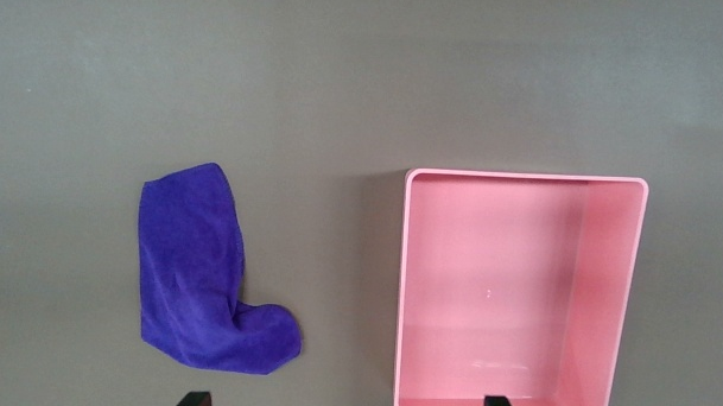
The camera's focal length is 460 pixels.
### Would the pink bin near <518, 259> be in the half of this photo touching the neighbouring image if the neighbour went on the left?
no

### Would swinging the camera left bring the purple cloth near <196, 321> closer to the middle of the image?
yes

